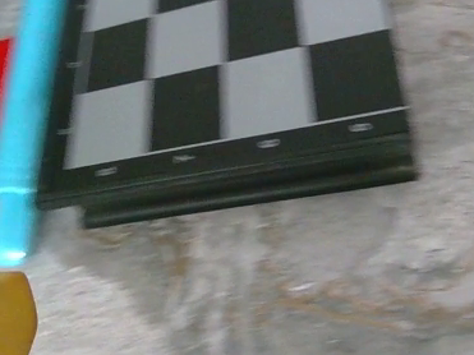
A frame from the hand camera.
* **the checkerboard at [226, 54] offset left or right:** 1 in to the left
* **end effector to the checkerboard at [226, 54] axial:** 6 in
